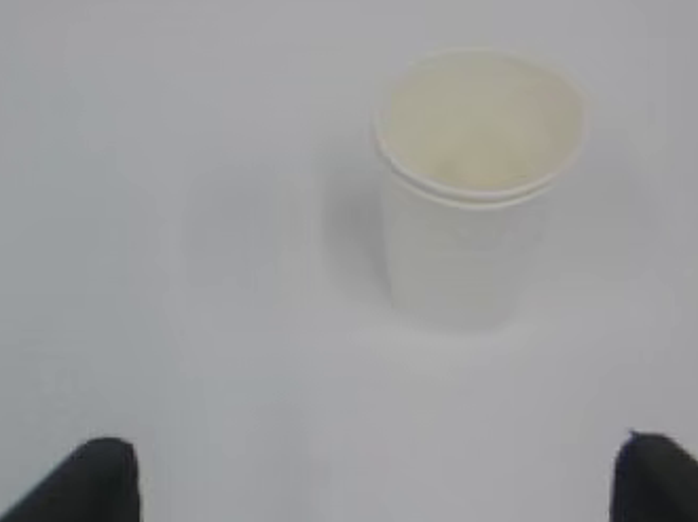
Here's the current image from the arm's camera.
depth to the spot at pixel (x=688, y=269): 409mm.
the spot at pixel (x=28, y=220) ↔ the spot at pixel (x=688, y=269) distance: 263mm.
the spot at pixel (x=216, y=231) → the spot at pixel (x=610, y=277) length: 157mm.
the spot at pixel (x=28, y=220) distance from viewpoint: 421mm.
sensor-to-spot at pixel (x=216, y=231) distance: 419mm.
